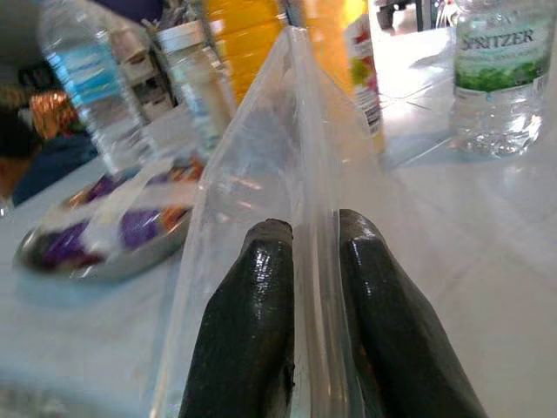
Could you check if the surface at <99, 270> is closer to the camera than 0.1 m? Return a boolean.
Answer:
false
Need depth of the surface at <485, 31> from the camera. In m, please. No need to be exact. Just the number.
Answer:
0.23
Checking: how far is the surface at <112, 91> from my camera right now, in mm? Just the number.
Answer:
401
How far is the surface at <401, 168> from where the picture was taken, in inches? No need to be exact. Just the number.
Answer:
11
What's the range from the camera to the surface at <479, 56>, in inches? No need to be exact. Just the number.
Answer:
9
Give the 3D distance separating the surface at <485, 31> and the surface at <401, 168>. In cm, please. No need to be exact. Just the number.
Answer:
10
